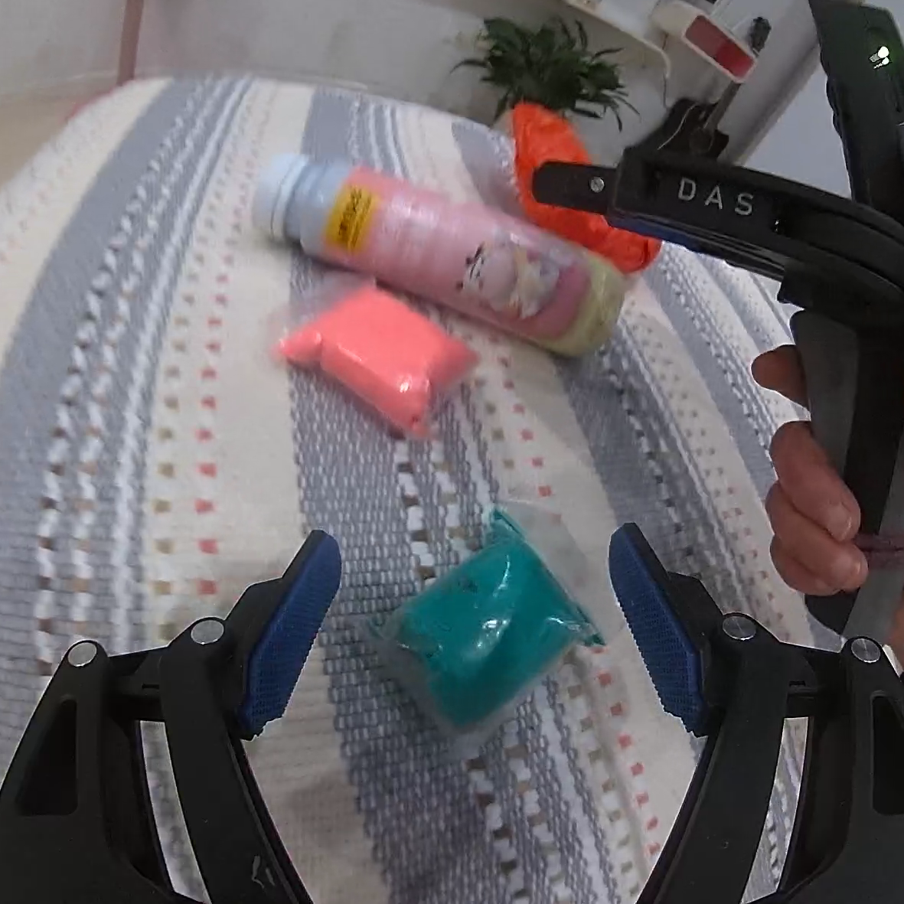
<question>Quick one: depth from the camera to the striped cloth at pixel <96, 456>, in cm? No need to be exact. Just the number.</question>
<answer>11</answer>
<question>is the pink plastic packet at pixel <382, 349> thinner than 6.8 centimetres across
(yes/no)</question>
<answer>Yes.</answer>
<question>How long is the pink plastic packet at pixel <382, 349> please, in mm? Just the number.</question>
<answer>58</answer>
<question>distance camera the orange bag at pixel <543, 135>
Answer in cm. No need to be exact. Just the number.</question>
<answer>28</answer>
